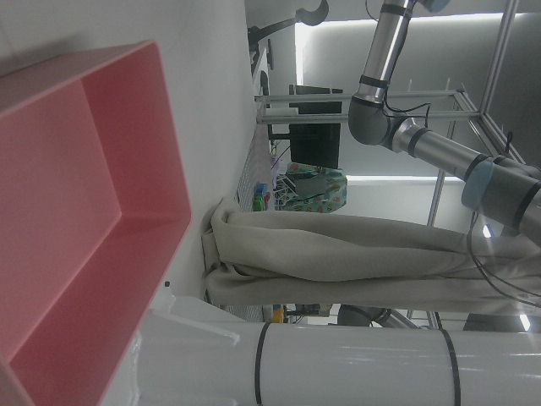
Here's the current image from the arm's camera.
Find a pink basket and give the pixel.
(x=84, y=211)
